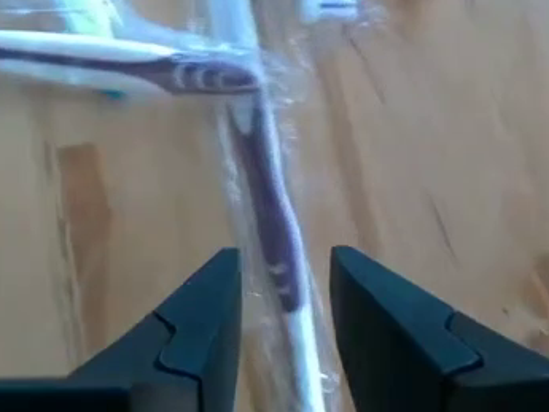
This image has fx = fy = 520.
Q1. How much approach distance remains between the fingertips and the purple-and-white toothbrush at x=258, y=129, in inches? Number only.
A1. 1.7

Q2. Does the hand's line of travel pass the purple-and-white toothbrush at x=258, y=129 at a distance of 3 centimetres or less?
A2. Yes

